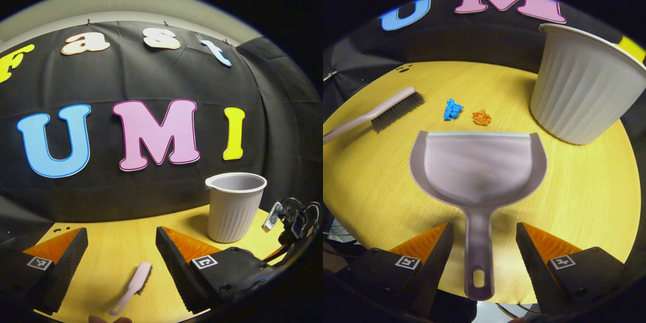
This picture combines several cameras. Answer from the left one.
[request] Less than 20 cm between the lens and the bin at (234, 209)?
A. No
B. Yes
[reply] A
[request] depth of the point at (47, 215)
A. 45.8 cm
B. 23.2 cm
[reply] A
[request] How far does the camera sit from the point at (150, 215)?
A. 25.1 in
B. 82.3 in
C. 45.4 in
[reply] A
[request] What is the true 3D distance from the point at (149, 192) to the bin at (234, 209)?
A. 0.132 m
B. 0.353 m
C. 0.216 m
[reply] B
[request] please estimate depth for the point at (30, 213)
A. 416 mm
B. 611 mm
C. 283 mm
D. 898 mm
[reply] A
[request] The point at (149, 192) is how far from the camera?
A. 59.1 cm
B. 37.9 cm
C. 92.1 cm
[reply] A
